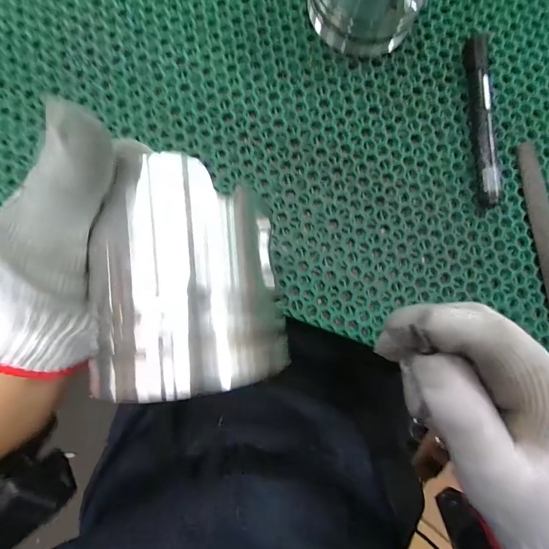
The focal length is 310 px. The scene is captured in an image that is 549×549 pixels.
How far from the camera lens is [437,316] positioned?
13.2 cm

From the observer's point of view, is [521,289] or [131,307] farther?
[521,289]

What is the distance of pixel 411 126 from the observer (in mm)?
262

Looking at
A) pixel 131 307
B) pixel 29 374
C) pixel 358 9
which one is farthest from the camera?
pixel 358 9

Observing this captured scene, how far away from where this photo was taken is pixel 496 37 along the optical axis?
27.4cm

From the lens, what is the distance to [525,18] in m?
0.276

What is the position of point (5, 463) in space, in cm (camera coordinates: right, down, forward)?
(-16.0, 11.3, 18.3)

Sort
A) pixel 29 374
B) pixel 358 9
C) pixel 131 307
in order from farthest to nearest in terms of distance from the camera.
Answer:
pixel 358 9, pixel 29 374, pixel 131 307

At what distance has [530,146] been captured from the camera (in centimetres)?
26.6

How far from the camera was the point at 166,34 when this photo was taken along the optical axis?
0.257m

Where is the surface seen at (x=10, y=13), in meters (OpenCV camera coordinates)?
(-0.216, -0.213, 0.250)

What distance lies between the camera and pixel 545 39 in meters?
0.276

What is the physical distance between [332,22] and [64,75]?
0.749 feet

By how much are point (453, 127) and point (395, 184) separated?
0.244ft

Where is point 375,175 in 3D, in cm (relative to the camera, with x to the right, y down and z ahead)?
(8.5, -8.4, 25.9)

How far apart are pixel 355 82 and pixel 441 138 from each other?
88 mm

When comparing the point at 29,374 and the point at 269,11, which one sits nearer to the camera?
the point at 29,374

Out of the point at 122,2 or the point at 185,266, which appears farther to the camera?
the point at 122,2

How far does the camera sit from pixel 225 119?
25.5cm

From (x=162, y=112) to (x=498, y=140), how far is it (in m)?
0.287

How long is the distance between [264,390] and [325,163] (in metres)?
0.237

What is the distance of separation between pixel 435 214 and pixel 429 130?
73 mm

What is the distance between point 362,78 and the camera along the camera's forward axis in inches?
10.32
